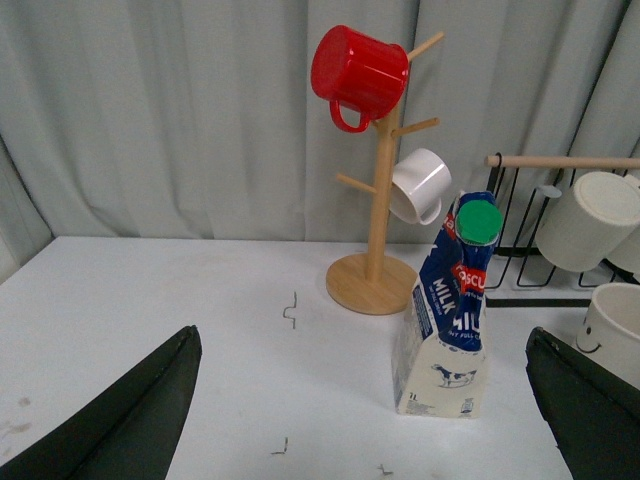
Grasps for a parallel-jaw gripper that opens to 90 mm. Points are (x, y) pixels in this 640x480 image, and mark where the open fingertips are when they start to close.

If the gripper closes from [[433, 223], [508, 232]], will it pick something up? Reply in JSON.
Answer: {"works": true}

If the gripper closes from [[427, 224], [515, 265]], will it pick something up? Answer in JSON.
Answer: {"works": true}

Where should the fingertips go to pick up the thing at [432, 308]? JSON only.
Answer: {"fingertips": [[420, 242], [510, 226]]}

